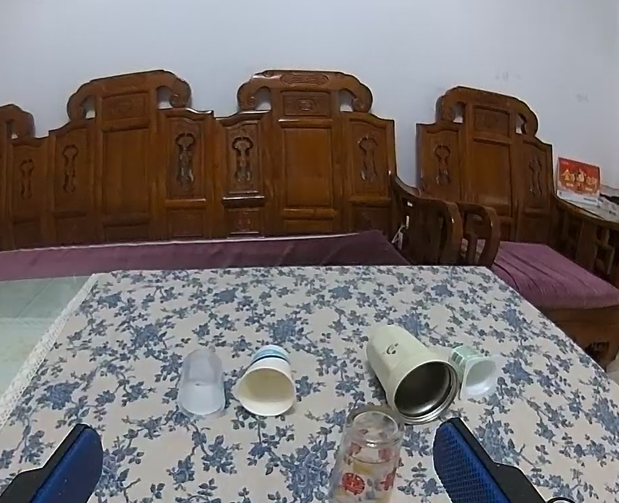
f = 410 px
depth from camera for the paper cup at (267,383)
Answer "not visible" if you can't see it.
18.9 inches
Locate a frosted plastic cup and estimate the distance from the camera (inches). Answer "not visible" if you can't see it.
(203,383), 18.2 inches
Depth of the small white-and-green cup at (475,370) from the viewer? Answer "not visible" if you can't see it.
20.7 inches
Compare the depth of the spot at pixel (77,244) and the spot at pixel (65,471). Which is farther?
The spot at pixel (77,244)
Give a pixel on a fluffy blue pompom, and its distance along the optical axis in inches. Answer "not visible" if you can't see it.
not visible
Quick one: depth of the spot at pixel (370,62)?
61.7 inches
